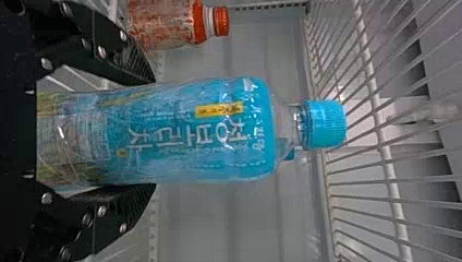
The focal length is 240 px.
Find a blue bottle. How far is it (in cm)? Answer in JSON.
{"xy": [209, 131], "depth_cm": 12.0}
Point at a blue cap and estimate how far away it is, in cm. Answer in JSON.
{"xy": [323, 117], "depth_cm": 14.0}
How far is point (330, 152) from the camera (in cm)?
38.4
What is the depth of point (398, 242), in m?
0.207
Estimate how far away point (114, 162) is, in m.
0.127
